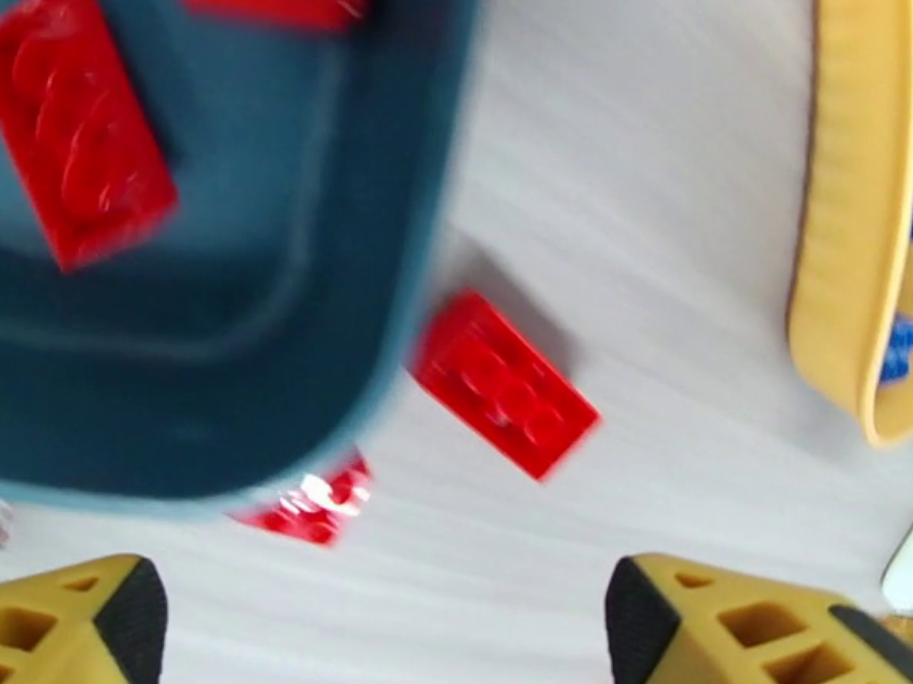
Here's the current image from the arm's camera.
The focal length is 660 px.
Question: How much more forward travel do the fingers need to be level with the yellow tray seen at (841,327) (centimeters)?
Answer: about 11.9 centimeters

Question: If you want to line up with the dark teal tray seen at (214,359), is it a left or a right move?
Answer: left

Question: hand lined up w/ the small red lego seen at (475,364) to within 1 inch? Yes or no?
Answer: no

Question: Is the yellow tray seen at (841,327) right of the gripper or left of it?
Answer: right

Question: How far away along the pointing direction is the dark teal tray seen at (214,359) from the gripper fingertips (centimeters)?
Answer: about 9.7 centimeters

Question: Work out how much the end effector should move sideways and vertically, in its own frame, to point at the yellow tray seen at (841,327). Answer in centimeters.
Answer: right: 19.0 centimeters, then down: 2.6 centimeters

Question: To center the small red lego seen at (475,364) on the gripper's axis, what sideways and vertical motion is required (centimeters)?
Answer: right: 3.1 centimeters, then down: 2.4 centimeters

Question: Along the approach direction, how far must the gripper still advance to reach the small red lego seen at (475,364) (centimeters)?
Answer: about 10.3 centimeters

